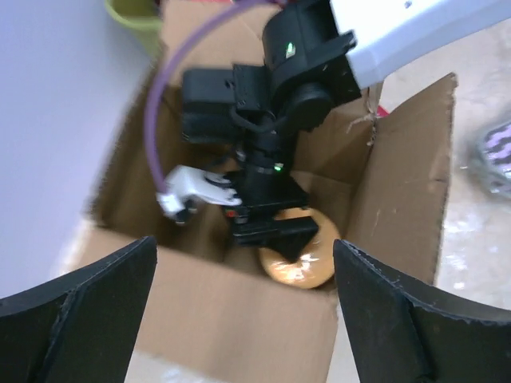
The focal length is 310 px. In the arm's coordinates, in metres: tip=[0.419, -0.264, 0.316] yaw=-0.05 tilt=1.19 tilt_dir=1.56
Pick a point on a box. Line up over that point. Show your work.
Box: at (235, 326)
Spot straight below the gripper: (264, 272)
Offset right in the picture ≈ -0.025 m
Offset up in the picture ≈ -0.043 m
Picture right, in the arm's axes = (cos(yaw), sin(yaw)) = (cos(-0.05), sin(-0.05)) = (0.999, -0.050)
Picture up, in the arm's axes = (-sin(yaw), cos(yaw)) = (0.050, 0.999)
Move = offset right × picture right + offset up × picture up = -0.025 × (0.999, -0.050) + (-0.043) × (0.050, 0.999) = (-0.027, -0.042) m
Goal = tip + move = (0.419, -0.264) + (-0.027, -0.042) = (0.392, -0.306) m
Distance to move = √((-0.027)² + (-0.042)²) = 0.050 m
Already lined up (within 0.02 m)? 0.050 ≥ 0.02, so no
